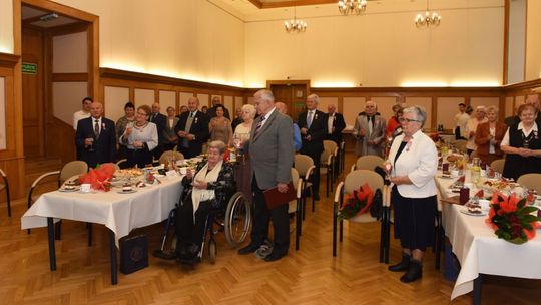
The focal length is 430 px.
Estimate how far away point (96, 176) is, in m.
4.17
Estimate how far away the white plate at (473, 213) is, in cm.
335.5
